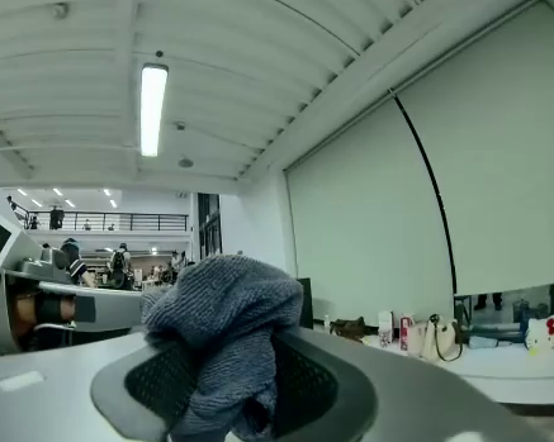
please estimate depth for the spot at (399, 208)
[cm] 165.9
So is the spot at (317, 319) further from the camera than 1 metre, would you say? Yes.
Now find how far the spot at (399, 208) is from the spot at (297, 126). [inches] 59.5
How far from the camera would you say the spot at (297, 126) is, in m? 2.322
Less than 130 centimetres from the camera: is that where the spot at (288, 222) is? No.
